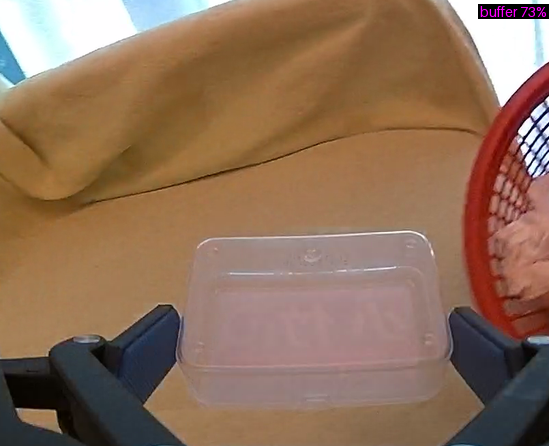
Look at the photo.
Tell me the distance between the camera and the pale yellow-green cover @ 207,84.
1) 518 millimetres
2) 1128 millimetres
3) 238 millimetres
1)

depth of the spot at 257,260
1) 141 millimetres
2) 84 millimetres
1)

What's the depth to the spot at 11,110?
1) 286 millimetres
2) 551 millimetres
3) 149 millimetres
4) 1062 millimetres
2)

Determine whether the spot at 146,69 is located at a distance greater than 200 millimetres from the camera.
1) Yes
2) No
1)

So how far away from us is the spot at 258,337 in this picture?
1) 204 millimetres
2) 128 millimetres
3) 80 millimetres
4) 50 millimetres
2)

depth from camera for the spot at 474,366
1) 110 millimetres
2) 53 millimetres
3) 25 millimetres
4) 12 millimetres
1)

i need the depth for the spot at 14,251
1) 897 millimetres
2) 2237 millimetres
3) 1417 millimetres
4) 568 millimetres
4)

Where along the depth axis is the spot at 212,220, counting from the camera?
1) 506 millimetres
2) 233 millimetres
1)

